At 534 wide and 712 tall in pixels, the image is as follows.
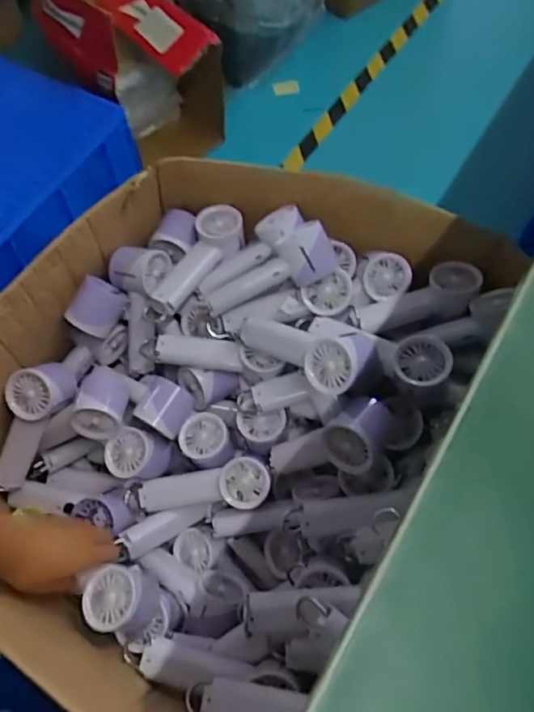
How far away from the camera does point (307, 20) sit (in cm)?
135.6

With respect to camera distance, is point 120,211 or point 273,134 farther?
point 273,134

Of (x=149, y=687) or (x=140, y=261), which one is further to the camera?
(x=140, y=261)

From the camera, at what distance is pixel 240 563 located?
2.303ft

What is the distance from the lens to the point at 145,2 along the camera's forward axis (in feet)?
3.524

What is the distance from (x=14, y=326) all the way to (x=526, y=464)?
58.5 centimetres

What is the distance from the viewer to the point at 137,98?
1247mm

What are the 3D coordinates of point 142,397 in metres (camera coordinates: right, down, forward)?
(-0.163, 0.055, 0.711)

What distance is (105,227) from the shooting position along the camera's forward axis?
26.80 inches

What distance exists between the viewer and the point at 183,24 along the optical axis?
103.0 centimetres

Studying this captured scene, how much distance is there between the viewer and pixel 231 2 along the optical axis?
111.1 centimetres

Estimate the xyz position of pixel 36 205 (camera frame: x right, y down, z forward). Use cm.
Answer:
(-36.7, -23.8, 86.0)

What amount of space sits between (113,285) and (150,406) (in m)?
0.173

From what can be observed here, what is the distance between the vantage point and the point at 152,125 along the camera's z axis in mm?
1317

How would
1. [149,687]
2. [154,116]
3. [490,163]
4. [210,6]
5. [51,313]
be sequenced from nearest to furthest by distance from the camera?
[149,687] < [51,313] < [210,6] < [154,116] < [490,163]

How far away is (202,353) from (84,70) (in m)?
0.699

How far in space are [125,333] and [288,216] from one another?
0.933ft

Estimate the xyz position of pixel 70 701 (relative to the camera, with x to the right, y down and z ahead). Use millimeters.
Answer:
(-159, 280, 438)

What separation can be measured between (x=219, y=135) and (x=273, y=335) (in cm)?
84.3

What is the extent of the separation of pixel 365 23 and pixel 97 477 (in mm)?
1362

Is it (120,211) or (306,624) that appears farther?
(120,211)

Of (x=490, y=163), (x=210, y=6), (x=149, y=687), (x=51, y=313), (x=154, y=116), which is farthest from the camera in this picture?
(x=490, y=163)

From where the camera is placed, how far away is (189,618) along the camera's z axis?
654mm
